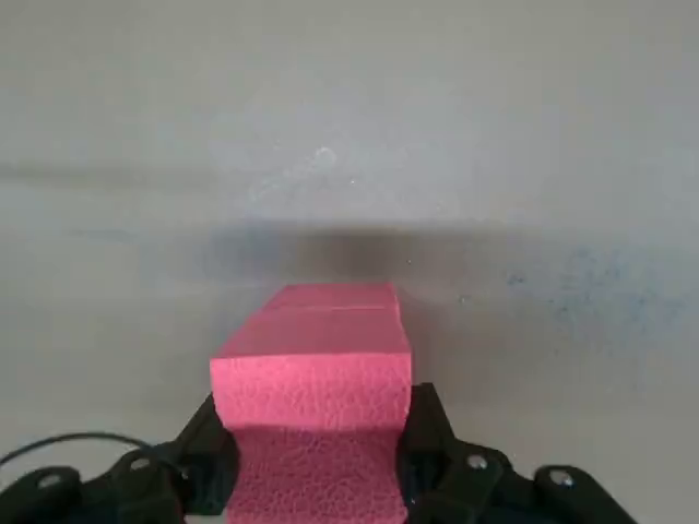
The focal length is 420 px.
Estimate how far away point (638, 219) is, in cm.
23.6
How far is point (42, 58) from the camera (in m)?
0.230
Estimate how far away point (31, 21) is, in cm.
22.7
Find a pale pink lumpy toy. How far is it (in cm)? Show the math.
Location: (311, 377)
Opposite edges: (215, 403), (409, 403)
Size in pixels = 409 - 215 = 194 px
True size ≈ 5.3 cm
Distance = focal length × true size / size in pixels = 420 × 5.3 / 194 = 11.5 cm
